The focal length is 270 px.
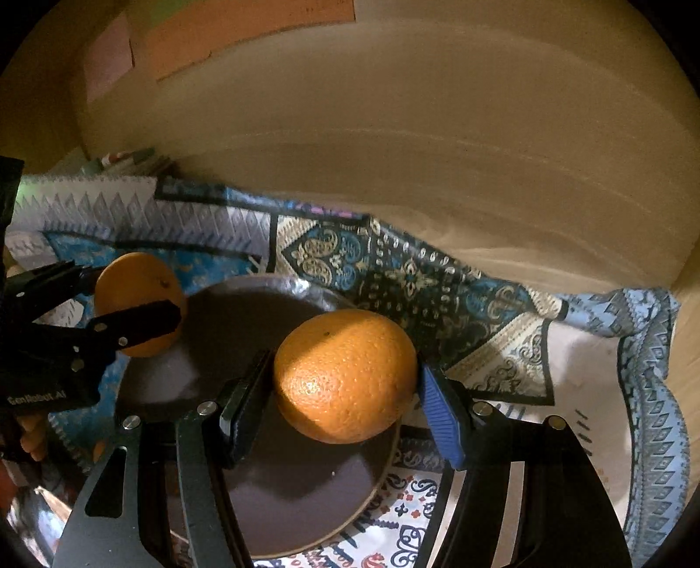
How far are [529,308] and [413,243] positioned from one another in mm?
98

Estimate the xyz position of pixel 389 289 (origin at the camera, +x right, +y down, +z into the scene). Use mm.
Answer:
(37, 0, 215)

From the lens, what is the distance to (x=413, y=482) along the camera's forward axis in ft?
0.379

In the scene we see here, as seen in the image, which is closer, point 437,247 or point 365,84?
point 365,84

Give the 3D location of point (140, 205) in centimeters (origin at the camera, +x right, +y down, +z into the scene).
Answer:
(-17.7, -7.4, 18.0)

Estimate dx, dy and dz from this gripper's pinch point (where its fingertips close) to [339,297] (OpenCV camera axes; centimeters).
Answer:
(-0.3, -3.1, 5.5)

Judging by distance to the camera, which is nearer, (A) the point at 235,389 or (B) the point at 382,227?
(A) the point at 235,389

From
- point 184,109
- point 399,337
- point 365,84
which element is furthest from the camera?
point 184,109

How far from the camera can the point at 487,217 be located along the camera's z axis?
0.557 ft

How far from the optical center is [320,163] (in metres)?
0.187

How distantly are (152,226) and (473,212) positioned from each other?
26.8cm

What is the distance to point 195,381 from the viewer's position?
16.3cm

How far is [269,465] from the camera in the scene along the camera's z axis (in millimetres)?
125

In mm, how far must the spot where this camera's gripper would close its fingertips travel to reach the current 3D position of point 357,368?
39

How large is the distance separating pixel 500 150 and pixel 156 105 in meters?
0.311

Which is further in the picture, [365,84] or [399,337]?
[365,84]

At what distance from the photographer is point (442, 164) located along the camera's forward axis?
0.156m

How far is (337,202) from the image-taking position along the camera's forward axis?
8.15 inches

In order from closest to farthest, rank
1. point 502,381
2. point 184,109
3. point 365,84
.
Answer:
point 365,84, point 502,381, point 184,109

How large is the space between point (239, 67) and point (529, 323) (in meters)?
0.301

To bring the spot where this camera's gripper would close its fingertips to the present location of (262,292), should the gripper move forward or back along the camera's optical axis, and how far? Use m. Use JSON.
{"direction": "forward", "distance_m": 0.071}

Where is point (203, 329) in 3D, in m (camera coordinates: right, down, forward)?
(-0.107, 0.031, 0.187)

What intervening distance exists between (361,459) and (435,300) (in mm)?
132

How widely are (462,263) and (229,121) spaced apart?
8.47 inches

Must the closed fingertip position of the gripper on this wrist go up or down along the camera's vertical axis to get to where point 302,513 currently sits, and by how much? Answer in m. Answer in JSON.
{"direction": "down", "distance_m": 0.078}

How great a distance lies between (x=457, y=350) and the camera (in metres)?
0.179

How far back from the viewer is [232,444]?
6.3 centimetres
